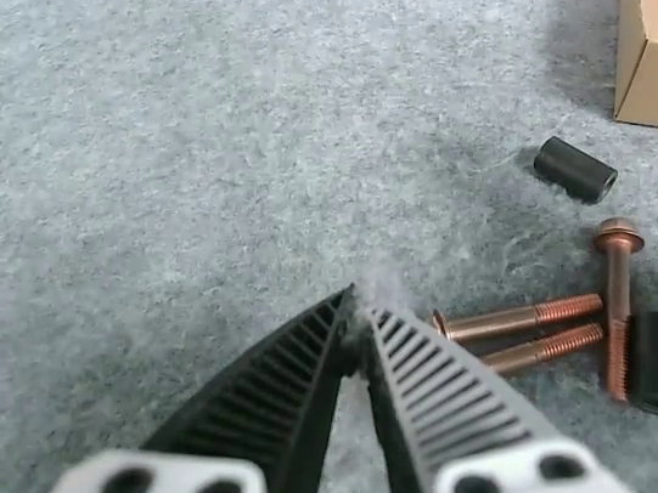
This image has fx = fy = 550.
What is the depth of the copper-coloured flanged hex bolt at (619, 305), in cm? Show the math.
Real span ≈ 7.4 cm
Edge pixels: (619, 217), (619, 400)
Span in the image = 400 - 217 = 183 px
Depth = focal length * real span / span in the image = 550 * 7.4 / 183 = 22.2 cm
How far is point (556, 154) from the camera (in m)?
0.248
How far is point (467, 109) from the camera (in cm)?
28.5
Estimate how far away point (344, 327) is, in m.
0.121
